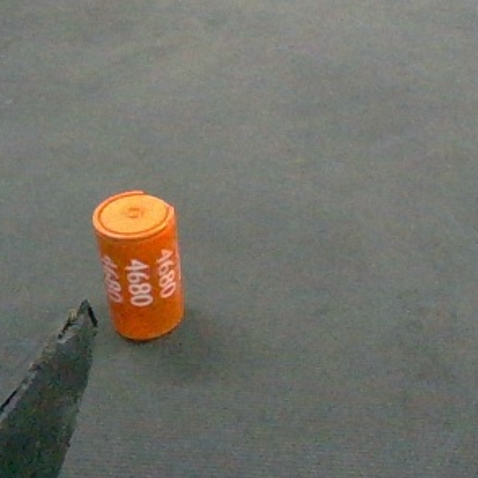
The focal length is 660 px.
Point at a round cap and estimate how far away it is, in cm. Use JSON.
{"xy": [130, 215], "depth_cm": 37.0}
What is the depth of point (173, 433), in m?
0.343
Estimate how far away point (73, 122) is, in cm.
66.2
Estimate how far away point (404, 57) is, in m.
0.851
